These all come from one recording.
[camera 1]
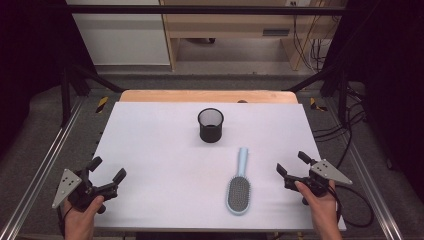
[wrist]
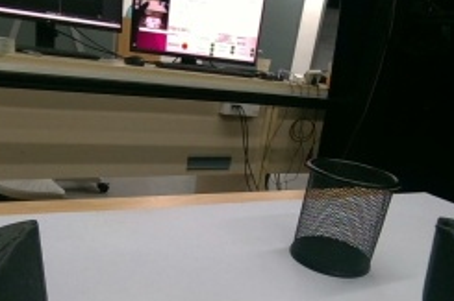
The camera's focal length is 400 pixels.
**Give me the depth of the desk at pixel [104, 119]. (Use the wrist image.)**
Maybe 58 inches.

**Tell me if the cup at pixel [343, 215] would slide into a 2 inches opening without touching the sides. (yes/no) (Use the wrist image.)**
no

